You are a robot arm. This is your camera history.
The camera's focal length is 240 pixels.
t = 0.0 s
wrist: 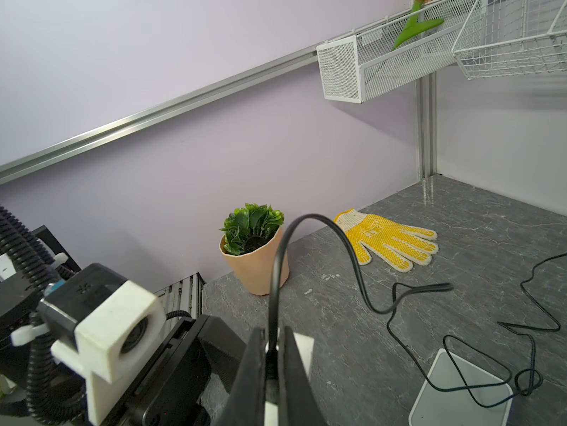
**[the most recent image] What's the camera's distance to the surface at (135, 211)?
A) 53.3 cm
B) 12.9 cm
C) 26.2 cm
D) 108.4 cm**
A

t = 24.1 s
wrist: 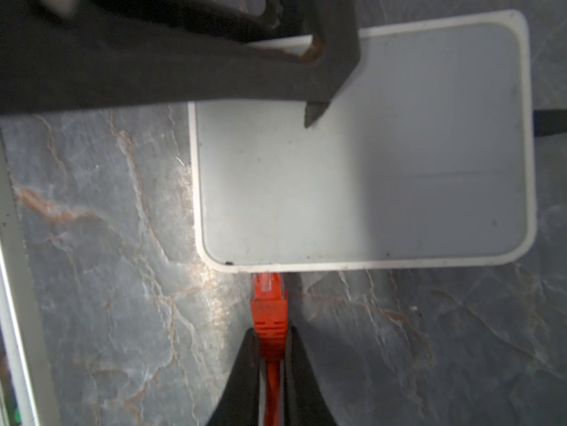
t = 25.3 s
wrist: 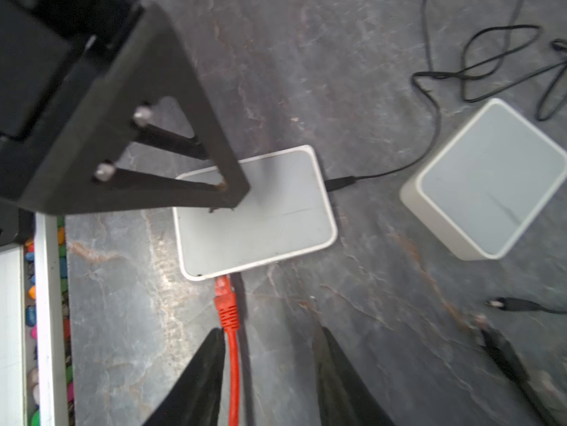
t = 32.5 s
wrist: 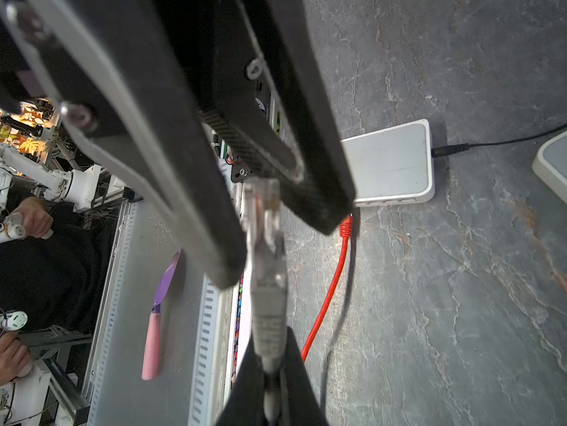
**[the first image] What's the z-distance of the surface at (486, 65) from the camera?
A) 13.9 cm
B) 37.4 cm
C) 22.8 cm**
B

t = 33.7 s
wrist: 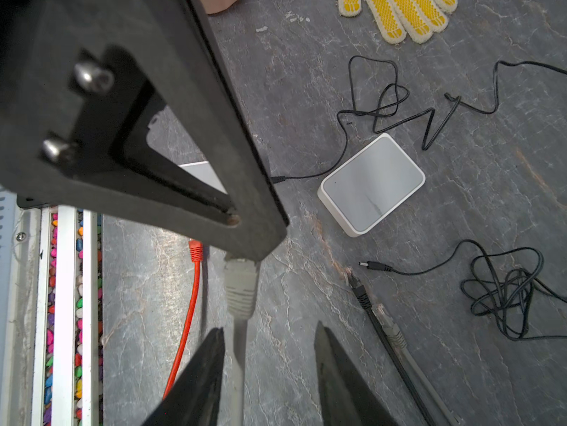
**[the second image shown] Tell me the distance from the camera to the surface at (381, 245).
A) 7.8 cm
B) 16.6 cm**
A

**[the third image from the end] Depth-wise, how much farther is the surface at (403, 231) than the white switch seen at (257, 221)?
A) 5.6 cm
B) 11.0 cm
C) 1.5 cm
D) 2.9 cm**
D

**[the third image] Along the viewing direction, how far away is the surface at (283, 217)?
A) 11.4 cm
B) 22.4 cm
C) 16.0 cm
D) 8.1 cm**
C

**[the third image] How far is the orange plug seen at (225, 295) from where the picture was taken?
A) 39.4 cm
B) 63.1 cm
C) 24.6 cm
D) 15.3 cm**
D

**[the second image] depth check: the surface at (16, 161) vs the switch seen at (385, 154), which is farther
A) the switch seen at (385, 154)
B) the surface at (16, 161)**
B

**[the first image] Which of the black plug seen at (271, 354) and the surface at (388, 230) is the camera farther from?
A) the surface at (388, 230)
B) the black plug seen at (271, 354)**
A

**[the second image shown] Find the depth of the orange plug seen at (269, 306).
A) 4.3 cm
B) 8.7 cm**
B

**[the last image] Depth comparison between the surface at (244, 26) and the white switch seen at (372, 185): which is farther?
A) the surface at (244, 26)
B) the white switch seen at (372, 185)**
A

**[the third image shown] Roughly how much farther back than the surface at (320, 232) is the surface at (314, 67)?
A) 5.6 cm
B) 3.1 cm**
A

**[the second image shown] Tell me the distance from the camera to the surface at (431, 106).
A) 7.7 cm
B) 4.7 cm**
A

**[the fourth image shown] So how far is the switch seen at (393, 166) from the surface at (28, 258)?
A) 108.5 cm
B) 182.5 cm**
A

